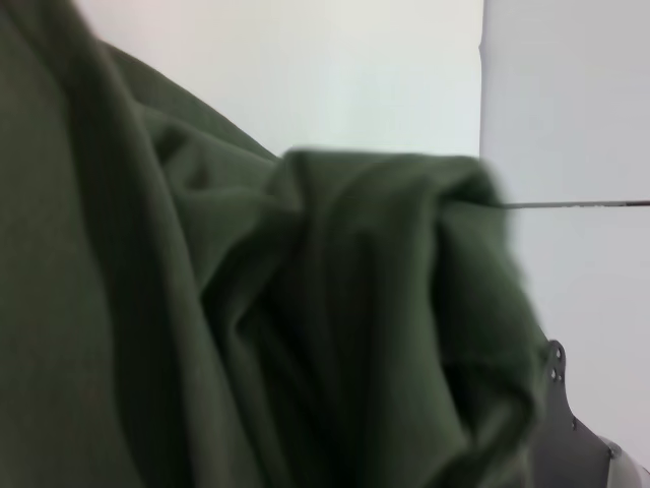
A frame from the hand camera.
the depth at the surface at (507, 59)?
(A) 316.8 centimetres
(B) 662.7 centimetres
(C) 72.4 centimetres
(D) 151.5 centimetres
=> C
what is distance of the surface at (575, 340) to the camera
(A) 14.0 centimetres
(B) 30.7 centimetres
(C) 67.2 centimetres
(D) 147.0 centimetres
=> C
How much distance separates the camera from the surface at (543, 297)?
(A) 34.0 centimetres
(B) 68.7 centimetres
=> B
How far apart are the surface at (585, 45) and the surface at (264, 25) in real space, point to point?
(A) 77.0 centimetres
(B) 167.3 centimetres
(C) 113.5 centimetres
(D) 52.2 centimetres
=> D
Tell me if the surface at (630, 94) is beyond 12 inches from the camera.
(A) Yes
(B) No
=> A
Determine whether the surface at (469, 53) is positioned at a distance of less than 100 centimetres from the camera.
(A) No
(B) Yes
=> B
